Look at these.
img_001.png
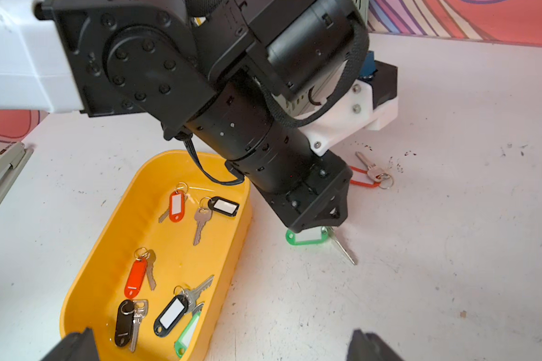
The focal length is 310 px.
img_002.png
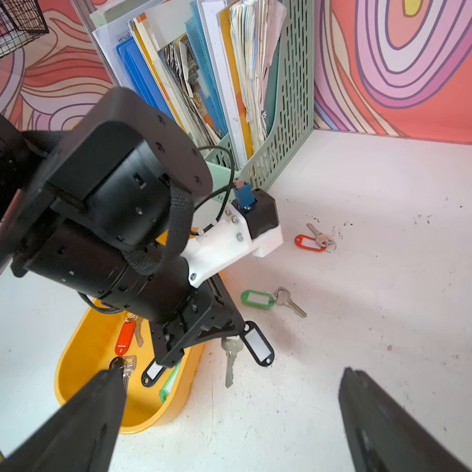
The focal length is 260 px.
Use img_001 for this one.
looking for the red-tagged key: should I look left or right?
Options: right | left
left
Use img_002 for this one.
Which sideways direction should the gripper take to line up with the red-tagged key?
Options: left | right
right
